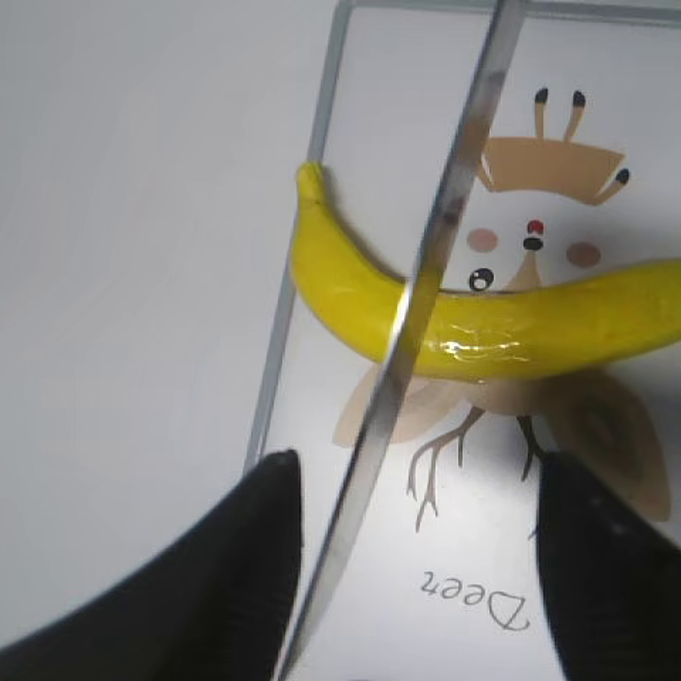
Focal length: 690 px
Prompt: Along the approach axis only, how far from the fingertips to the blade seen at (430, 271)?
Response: 186 mm

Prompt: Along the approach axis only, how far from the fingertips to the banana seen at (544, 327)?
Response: 137 mm

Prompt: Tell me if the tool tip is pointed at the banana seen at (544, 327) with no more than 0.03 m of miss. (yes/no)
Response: no

